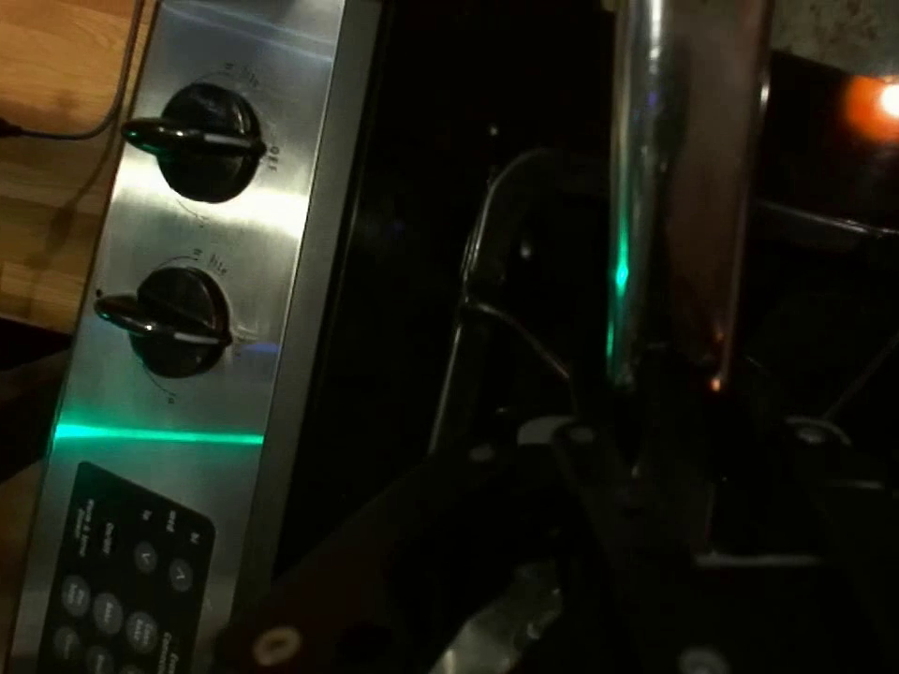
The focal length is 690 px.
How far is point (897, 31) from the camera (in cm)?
29.6
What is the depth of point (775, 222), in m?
0.271
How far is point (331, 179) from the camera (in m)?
0.273
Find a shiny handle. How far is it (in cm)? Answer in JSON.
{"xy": [161, 137], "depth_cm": 26.0}
